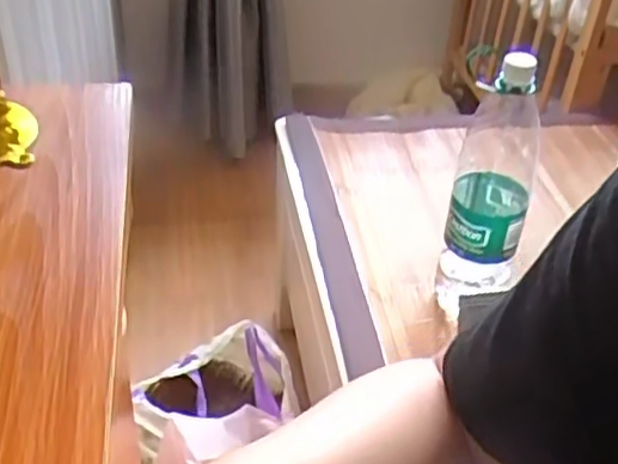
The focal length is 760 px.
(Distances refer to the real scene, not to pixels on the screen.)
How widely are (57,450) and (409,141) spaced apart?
0.993m

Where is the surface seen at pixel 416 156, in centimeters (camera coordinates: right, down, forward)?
(17.0, -12.0, 120.0)

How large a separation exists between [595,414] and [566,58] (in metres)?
1.100

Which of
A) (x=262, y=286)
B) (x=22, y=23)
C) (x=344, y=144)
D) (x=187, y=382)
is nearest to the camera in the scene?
(x=22, y=23)

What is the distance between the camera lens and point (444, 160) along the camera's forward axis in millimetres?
1184

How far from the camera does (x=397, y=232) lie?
3.953 ft

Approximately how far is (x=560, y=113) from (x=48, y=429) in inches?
48.27

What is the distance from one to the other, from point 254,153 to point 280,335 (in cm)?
58.1

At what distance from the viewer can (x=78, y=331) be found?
39.1 centimetres

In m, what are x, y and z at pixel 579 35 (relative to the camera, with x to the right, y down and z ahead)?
(0.472, -0.343, 1.321)

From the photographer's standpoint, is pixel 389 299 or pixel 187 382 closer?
pixel 389 299

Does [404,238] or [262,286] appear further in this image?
[262,286]

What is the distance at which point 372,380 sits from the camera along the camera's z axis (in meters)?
0.411

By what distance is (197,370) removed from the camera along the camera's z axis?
1.132 metres

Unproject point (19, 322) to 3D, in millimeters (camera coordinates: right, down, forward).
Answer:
(-151, 47, 401)

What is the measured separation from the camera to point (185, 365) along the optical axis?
113.2 cm

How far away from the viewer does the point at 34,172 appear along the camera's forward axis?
0.519m

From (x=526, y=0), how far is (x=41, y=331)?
133.7 centimetres

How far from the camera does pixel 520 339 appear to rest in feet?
1.167

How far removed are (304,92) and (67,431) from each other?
1705mm

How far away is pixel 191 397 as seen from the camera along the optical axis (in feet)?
3.726

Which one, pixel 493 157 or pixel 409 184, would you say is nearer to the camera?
pixel 493 157

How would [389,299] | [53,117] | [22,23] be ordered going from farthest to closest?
1. [389,299]
2. [22,23]
3. [53,117]
